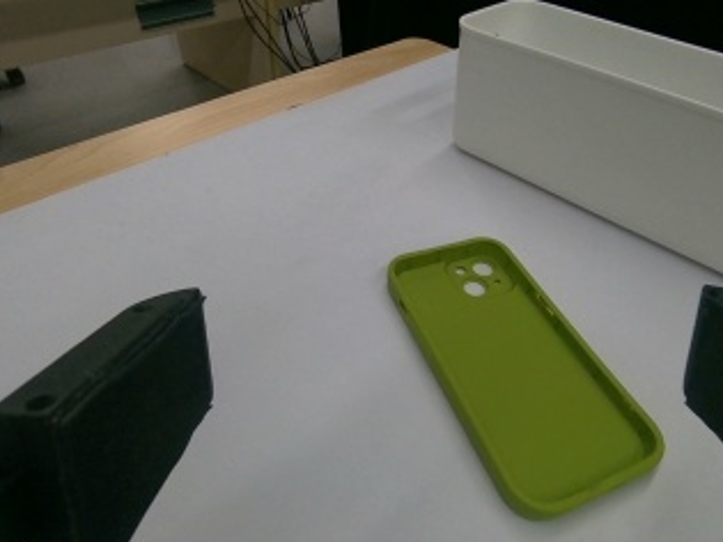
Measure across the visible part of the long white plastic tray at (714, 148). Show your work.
Physical size ~ 13.0 cm
Edge pixels: (642, 235), (695, 47)
Size in the image = sqrt((695 - 642)**2 + (235 - 47)**2) = 195 px
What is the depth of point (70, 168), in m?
0.379
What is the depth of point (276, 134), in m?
0.398
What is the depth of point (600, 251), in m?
0.315
